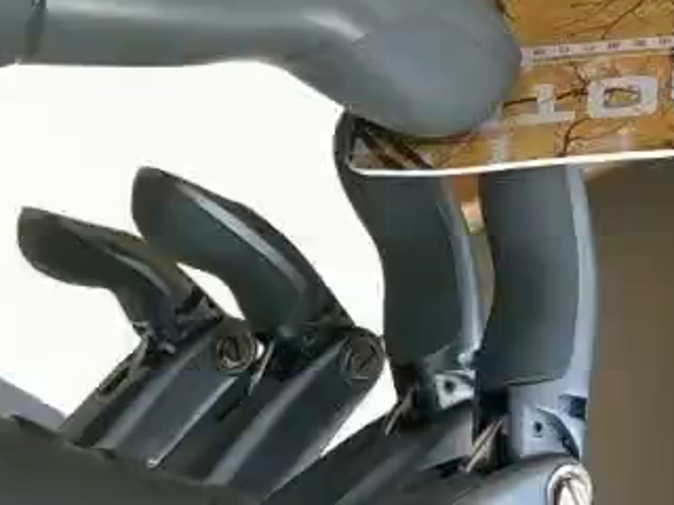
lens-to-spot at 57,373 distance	528 mm
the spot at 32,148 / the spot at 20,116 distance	17 mm
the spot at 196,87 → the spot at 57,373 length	213 mm
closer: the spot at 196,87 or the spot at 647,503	the spot at 647,503
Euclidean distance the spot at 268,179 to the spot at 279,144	22 mm
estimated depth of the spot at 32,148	407 mm
